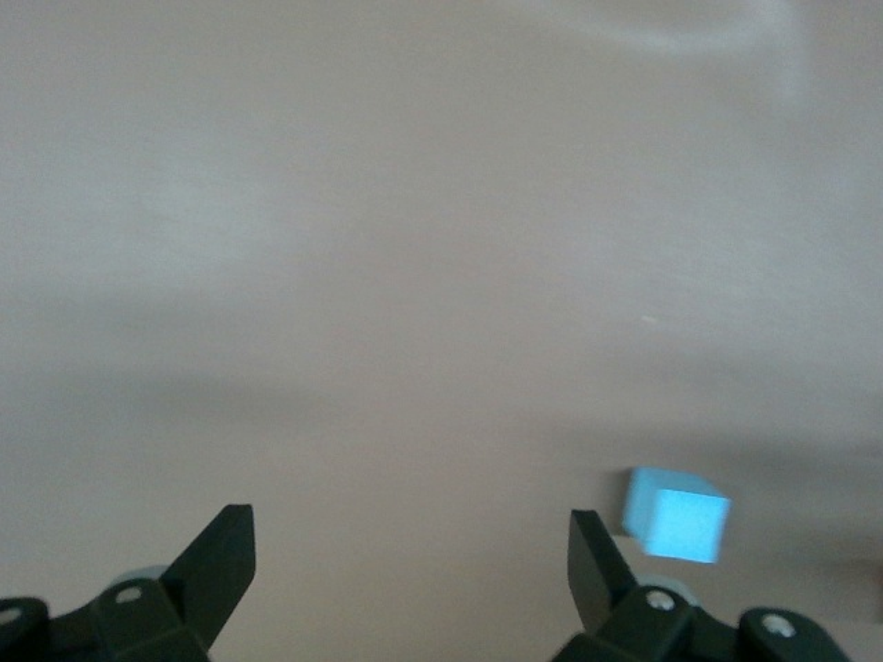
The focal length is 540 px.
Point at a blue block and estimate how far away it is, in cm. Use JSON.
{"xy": [676, 519], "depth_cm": 45.1}
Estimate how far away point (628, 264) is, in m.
0.491
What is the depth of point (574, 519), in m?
0.146
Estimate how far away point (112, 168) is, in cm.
48.9
